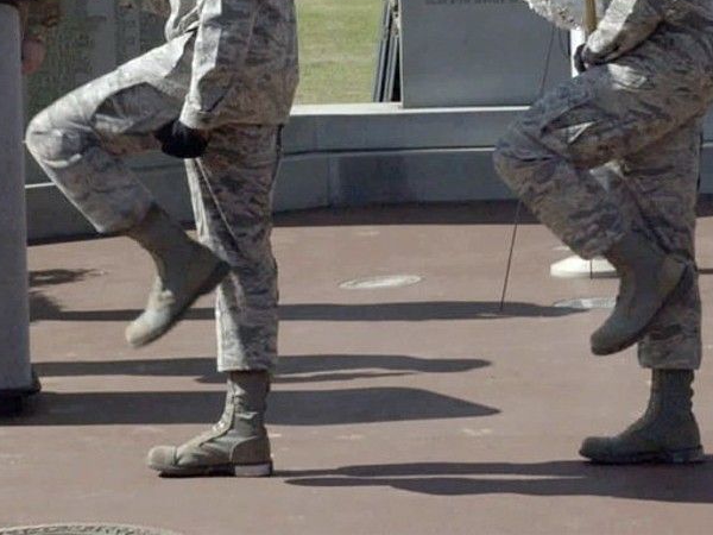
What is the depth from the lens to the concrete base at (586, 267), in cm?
1598.2
